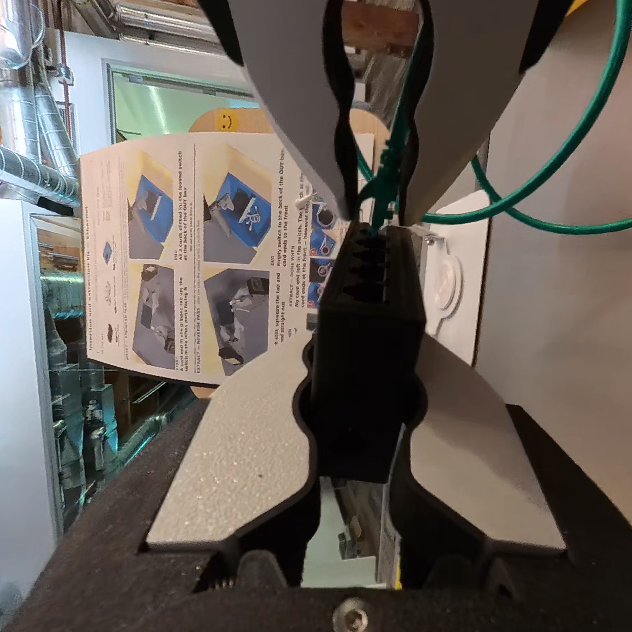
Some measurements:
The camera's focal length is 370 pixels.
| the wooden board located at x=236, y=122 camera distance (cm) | 45.0 |
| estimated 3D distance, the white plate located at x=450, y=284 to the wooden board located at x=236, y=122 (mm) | 314 |
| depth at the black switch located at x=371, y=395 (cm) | 8.9 |
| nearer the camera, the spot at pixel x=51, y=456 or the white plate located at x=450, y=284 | white plate located at x=450, y=284 |
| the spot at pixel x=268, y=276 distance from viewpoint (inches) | 17.6 |
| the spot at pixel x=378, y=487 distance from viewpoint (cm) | 318.7 |
